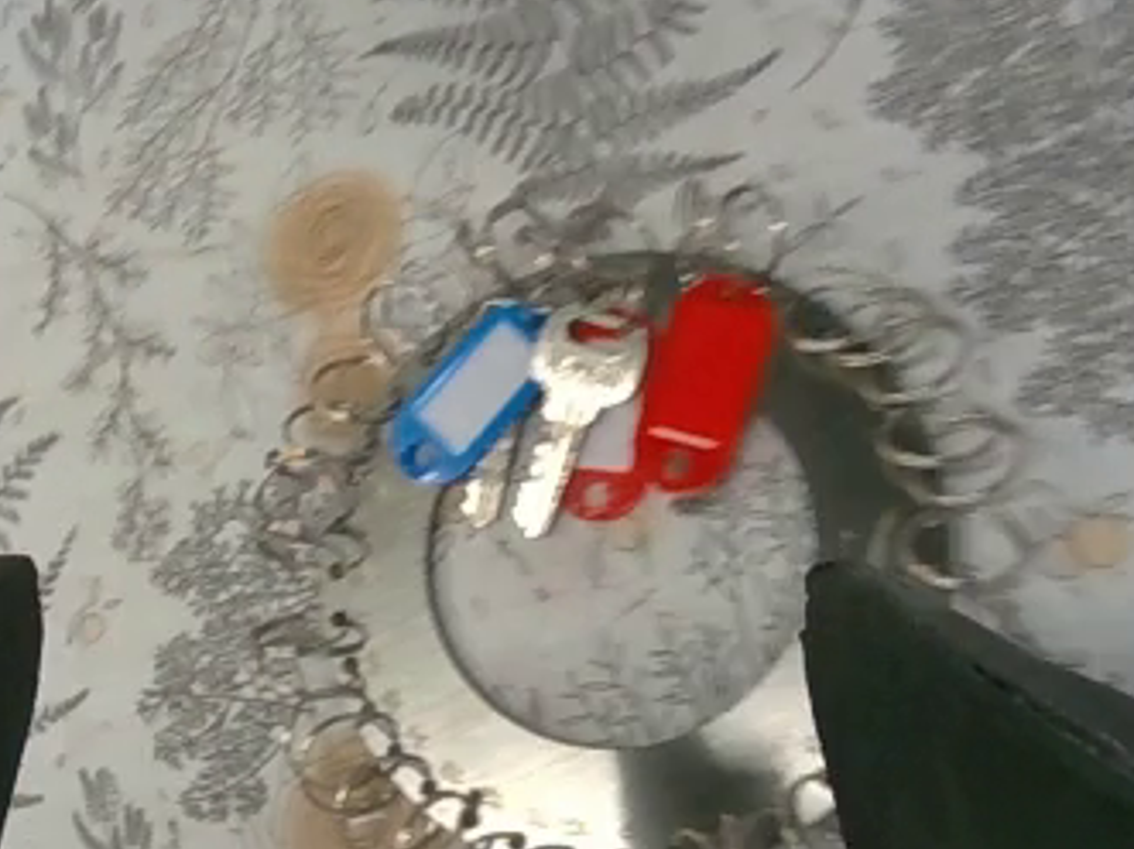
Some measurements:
Q1. If this photo were turned upside down, would the red key near <724, 326> show up to the right or left of the blue-headed key near <477, 391>?
A1. Left

Q2. Looking from the camera, where would a wedge on the red key near <724, 326> stop it from drifting sideways into the blue-headed key near <477, 391>, right or left?
A2. Left

